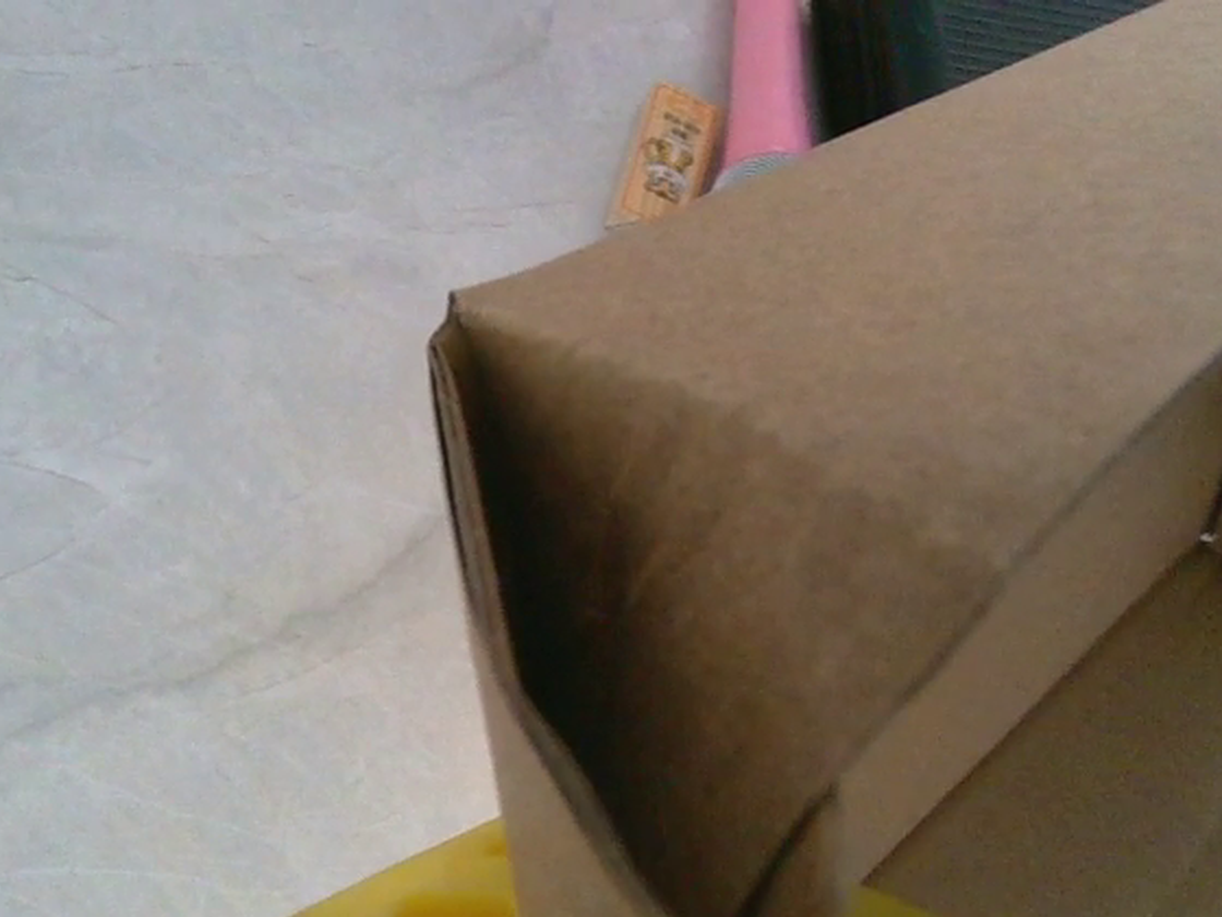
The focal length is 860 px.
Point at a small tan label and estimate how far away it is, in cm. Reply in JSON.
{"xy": [677, 136], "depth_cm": 33.1}
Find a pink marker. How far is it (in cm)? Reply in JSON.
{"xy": [769, 114], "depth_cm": 32.4}
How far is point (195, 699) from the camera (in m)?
0.272
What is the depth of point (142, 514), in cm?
27.2
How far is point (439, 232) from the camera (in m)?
0.312
